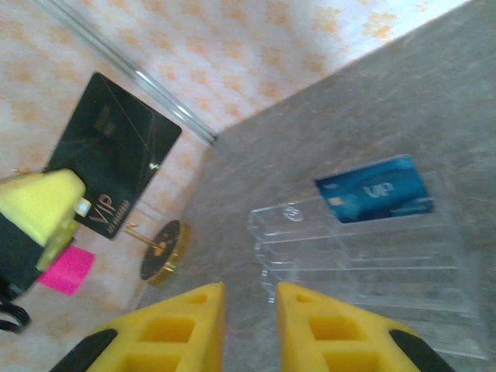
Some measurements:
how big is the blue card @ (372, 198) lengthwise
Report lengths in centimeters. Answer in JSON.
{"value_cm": 9}
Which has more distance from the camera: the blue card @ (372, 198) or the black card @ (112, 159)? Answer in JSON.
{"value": "blue card"}
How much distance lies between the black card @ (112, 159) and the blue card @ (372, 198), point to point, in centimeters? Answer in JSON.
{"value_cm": 20}
